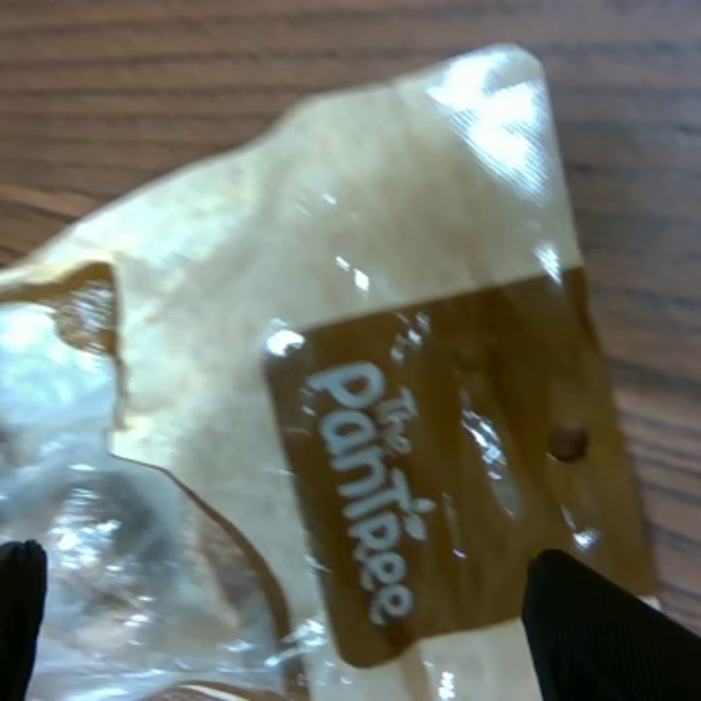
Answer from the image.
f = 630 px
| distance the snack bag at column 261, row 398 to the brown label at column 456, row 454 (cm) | 4.4 |
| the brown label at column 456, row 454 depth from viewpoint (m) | 0.133 |
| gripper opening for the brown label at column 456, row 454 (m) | 0.068 |
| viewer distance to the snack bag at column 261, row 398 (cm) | 14.4 |
